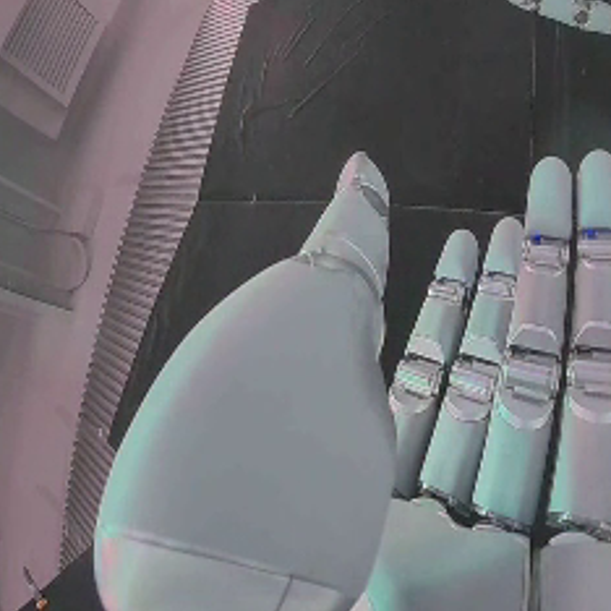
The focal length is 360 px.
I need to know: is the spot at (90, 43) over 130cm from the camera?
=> yes
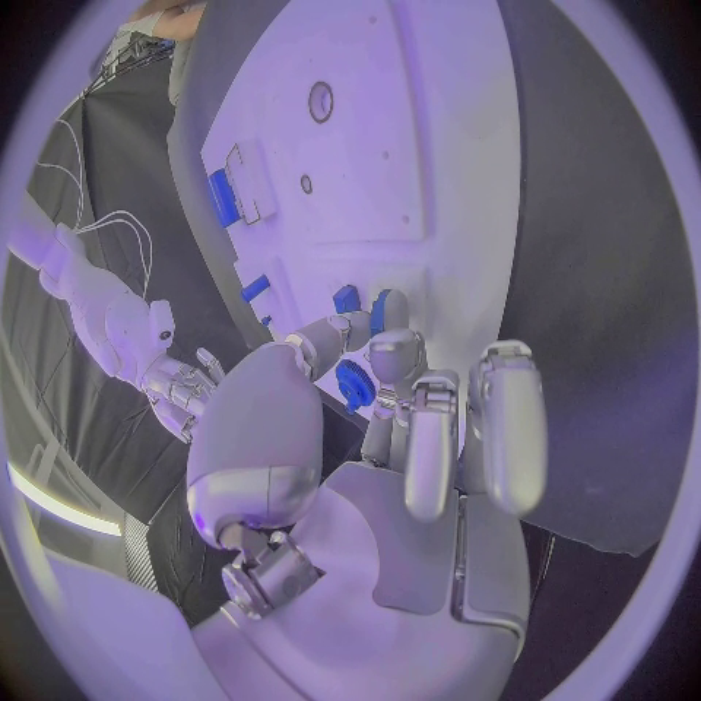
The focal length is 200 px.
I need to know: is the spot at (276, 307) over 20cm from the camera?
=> yes
